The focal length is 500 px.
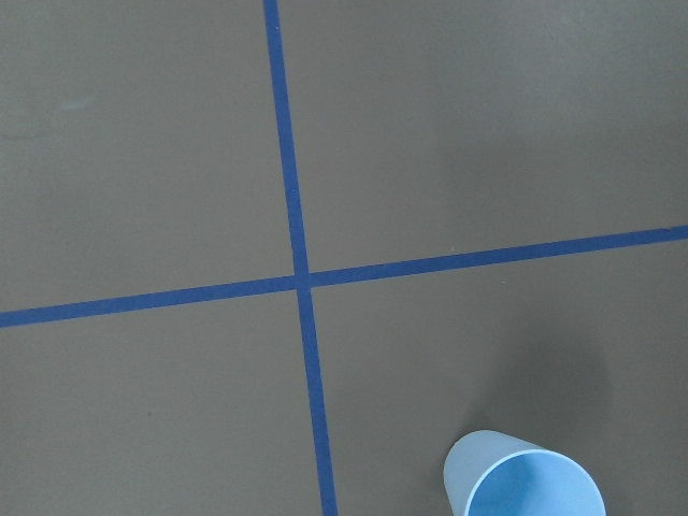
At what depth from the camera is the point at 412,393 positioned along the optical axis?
1.146ft

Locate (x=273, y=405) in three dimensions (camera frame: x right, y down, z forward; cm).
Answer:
(-4.8, 10.0, 34.3)

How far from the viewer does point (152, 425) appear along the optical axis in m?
0.337

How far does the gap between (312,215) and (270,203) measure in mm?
31

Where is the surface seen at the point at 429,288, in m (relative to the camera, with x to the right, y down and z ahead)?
(0.061, 0.020, 0.355)

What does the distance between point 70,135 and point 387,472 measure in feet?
1.055

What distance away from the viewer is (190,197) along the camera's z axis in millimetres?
350

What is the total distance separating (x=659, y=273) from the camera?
36.7cm

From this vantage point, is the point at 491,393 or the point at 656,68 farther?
the point at 656,68

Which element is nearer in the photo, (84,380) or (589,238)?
(84,380)

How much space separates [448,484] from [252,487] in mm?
131

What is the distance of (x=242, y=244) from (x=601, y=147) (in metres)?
0.274

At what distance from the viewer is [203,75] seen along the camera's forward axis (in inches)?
14.04

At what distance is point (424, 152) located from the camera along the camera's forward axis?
36.3cm

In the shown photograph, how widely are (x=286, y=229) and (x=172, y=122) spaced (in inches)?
4.36

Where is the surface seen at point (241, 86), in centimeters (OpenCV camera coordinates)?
(-7.4, -12.5, 35.8)

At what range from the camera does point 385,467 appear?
34.5 centimetres

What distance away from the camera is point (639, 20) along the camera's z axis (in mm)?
382

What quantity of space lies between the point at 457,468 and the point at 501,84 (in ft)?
0.889

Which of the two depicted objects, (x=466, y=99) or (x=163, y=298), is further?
(x=466, y=99)

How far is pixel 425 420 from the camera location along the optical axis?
0.349m
